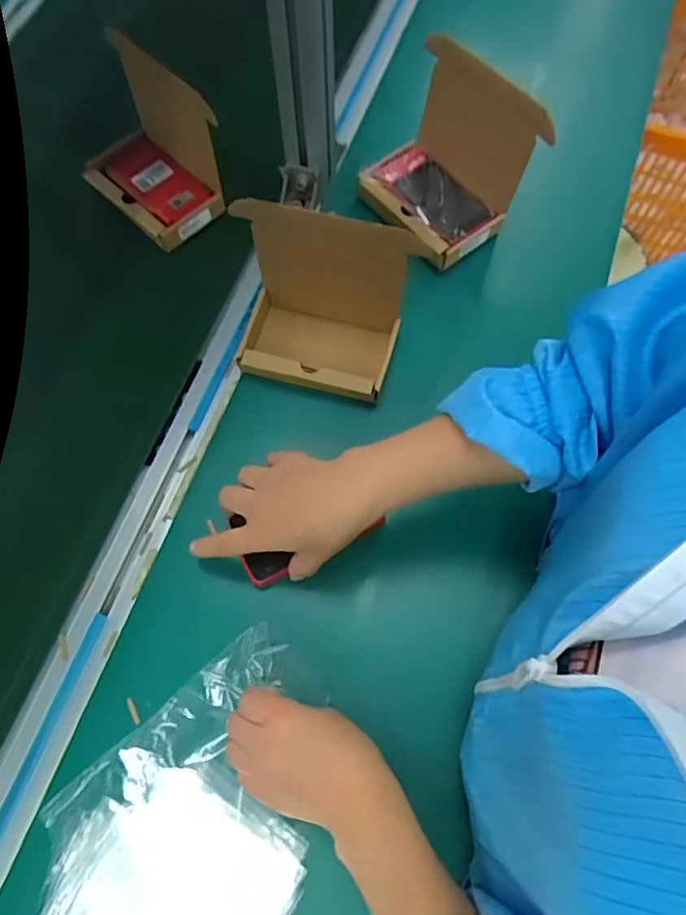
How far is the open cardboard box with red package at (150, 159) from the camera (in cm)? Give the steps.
Edge pixels: (108, 28), (170, 251)
Physical size ≈ 22.6 cm
Size in the image = sqrt((170 - 108)^2 + (251 - 28)^2) = 231 px
Focal length ≈ 590 px
Distance from the camera = focal length * physical size / size in the image = 590 * 22.6 / 231 = 57.7 cm
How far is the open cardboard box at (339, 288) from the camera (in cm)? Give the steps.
Edge pixels: (228, 207), (427, 254)
Physical size ≈ 17.4 cm
Size in the image = sqrt((427 - 228)^2 + (254 - 207)^2) = 204 px
Distance from the camera = focal length * physical size / size in the image = 590 * 17.4 / 204 = 50.3 cm
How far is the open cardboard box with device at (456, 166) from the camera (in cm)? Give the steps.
Edge pixels: (525, 92), (421, 254)
Physical size ≈ 18.3 cm
Size in the image = sqrt((525 - 421)^2 + (254 - 92)^2) = 193 px
Distance from the camera = focal length * physical size / size in the image = 590 * 18.3 / 193 = 55.9 cm
